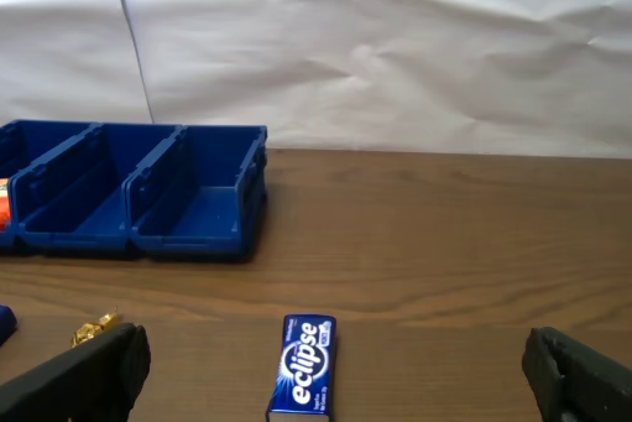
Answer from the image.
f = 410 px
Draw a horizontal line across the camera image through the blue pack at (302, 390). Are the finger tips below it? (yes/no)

No.

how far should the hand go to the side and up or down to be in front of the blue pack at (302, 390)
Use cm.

Left by 2.4 cm, down by 13.8 cm.

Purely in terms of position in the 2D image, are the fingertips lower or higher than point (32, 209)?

Lower.

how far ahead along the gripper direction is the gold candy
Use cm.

15.0 cm.

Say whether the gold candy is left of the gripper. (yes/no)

Yes.

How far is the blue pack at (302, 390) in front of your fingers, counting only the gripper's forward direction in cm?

8.5 cm.

